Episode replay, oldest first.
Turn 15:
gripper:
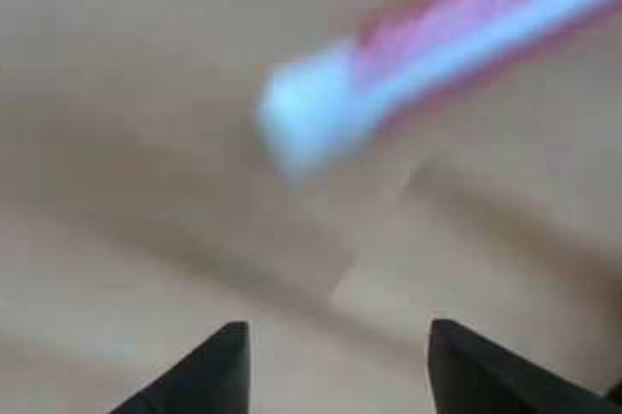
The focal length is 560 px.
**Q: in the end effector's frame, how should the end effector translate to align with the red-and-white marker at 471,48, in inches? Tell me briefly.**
Move 0.8 in right and 2.2 in up.

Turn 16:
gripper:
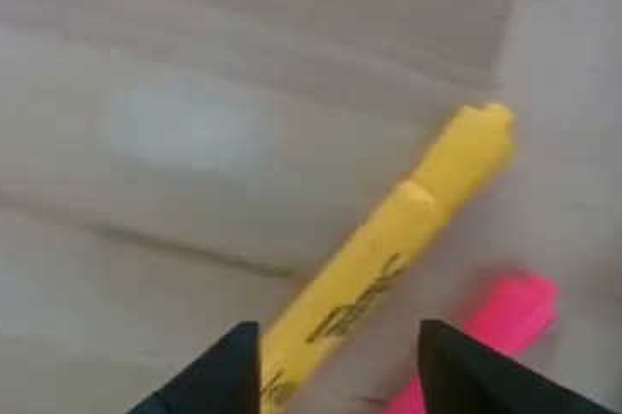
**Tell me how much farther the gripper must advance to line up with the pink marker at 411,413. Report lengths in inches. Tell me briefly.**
1.5 in.

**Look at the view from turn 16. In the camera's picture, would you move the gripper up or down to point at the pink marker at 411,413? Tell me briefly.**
Needs to go down.

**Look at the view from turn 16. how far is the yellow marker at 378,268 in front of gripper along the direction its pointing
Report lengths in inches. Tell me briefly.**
It's 1.6 in.

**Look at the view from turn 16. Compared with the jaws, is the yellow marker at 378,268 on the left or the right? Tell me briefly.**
Right.

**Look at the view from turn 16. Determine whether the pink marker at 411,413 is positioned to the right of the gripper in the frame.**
Yes

